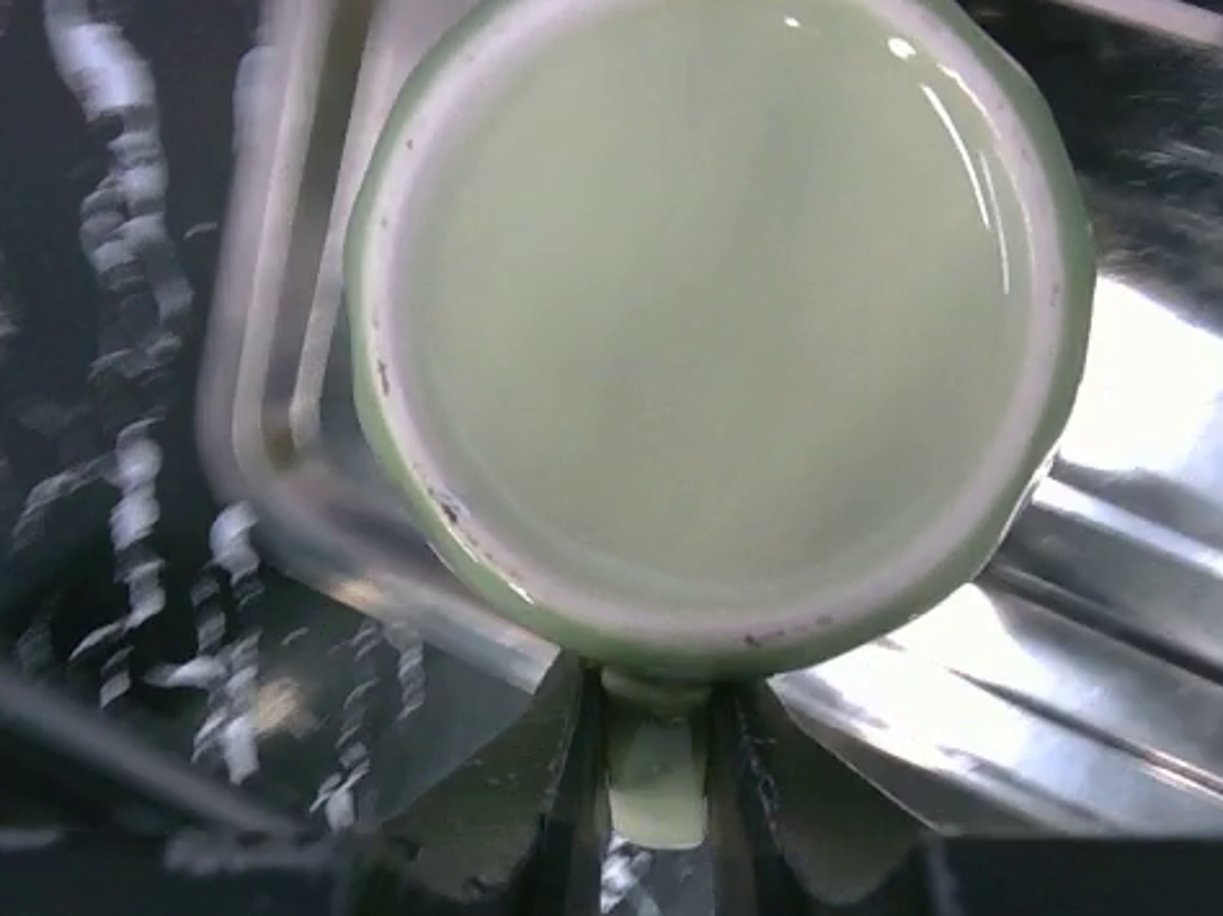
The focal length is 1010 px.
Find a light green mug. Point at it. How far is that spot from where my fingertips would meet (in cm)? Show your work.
Where the fingertips would meet: pixel (658, 664), depth: about 14.9 cm
Light green mug: pixel (713, 290), depth: about 10.1 cm
Ahead = object depth - fingertip depth = 10.1 - 14.9 = -4.8 cm
Right of the fingertips: about 0.6 cm
Down from the fingertips: about -4.4 cm
Distance = sqrt(ahead^2 + right^2 + down^2) = sqrt((-4.8)^2 + 0.6^2 + (-4.4)^2) = 6.5 cm
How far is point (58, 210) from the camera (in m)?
0.26
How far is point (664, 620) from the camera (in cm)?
10.5
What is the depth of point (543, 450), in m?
0.10
